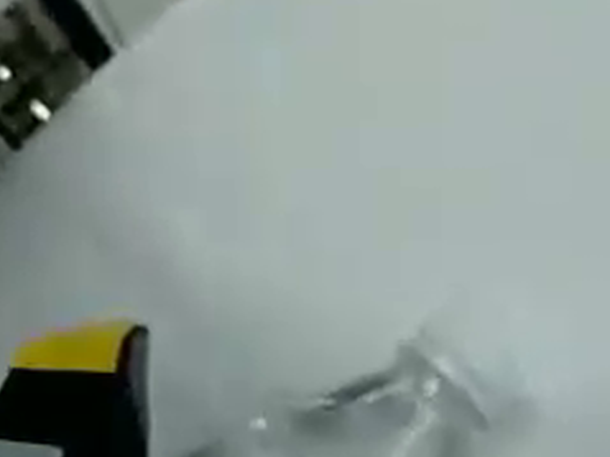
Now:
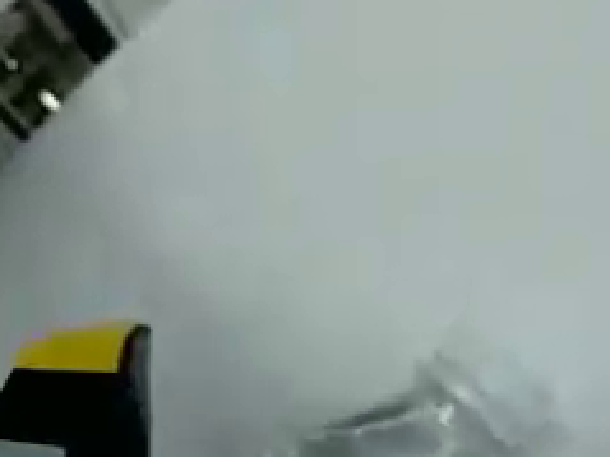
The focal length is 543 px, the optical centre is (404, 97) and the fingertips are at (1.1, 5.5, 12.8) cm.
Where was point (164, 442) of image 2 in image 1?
[162, 441]
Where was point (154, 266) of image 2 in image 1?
[150, 269]
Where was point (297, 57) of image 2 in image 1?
[288, 66]
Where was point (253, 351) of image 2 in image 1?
[251, 353]
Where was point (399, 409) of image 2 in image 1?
[383, 381]
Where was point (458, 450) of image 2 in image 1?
[438, 422]
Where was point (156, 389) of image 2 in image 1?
[155, 391]
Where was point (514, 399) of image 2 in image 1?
[495, 372]
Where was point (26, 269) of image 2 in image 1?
[22, 270]
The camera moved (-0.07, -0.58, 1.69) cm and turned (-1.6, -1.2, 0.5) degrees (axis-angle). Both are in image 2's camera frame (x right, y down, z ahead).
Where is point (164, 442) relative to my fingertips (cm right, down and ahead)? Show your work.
Match in image 1: (162, 441)
Lens distortion: too large to triangulate
Estimated depth ≈ 15.8 cm
Right of the camera ≈ -9.0 cm
Down from the camera ≈ 12.9 cm
Offset = (right, down, depth) - fingertips = (-9.0, 12.9, 15.8) - (1.1, 5.5, 12.8) = (-10.1, 7.4, 3.0) cm
Between the fingers? no
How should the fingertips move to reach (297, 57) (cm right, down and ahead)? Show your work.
Match in image 1: (288, 66)
Lens distortion: small
With the camera's turn undone = (288, 66) rotated by (1.6, 1.2, -0.5) degrees = (299, 52)
Shift in y = 52 - 57 = -5 px, too small to triangulate
Estimated depth ≈ 30.6 cm
Right of the camera = (x - centre x) · depth / focal length = (297 - 404) · 30.6 / 543 = -6.0 cm
Down from the camera = (y - centre y) · depth / focal length = (57 - 97) · 30.6 / 543 = -2.3 cm
Offset = (right, down, depth) - fingertips = (-6.0, -2.3, 30.6) - (1.1, 5.5, 12.8) = (-7.1, -7.8, 17.8) cm
Between the fingers? no
